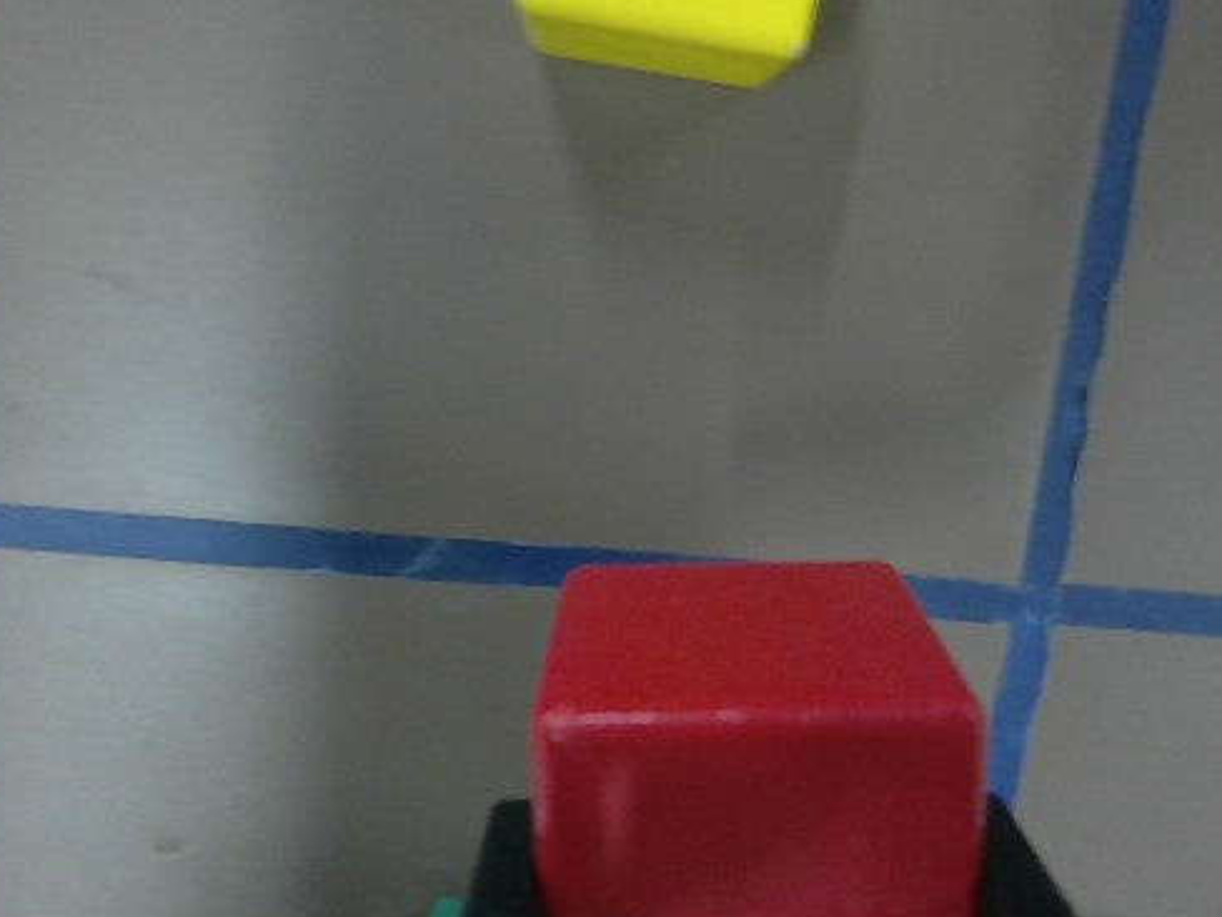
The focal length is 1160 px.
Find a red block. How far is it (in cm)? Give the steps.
Position in the image: (759, 742)
Opposite edges: (537, 803), (980, 803)
Apparent span = 980 - 537 = 443 px
Physical span ≈ 5.0 cm
Depth = focal length * physical span / apparent span = 1160 * 5.0 / 443 = 13.1 cm
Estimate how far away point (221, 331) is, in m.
0.25
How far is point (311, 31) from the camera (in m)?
0.24
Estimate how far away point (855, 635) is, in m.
0.15
